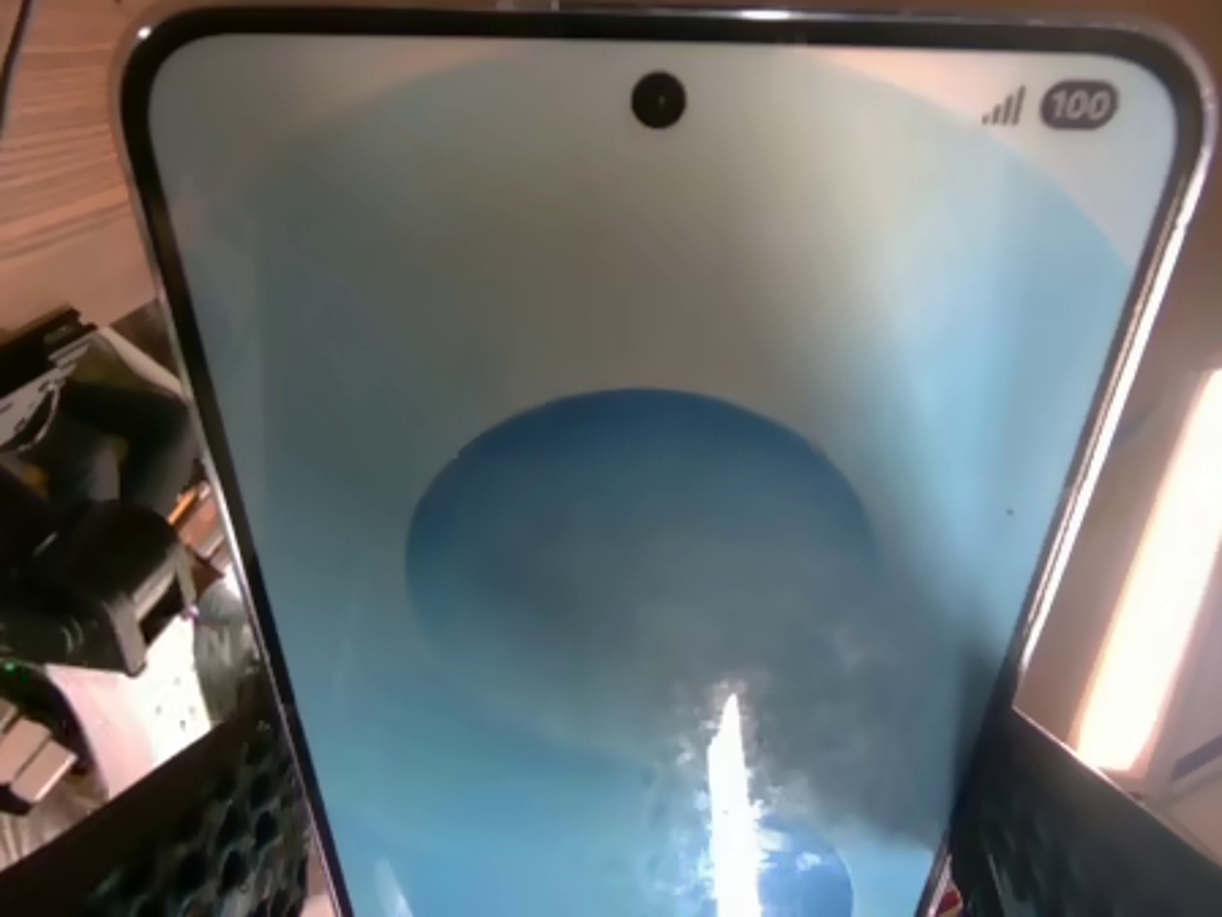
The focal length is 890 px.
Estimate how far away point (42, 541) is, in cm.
45.3
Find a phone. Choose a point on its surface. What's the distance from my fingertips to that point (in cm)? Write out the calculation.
Where the fingertips would meet: pixel (625, 741), depth ≈ 9.5 cm
Phone: pixel (661, 285), depth ≈ 6.7 cm
Forward = object depth − fingertip depth = 6.7 − 9.5 = -2.8 cm
Right of the fingertips ≈ 0.3 cm
Down from the fingertips ≈ -4.4 cm
Straight-line distance = √(forward² + right² + down²) = √((-2.8)² + 0.3² + (-4.4)²) = 5.2 cm
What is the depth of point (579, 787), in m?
0.091
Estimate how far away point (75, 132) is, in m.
0.393
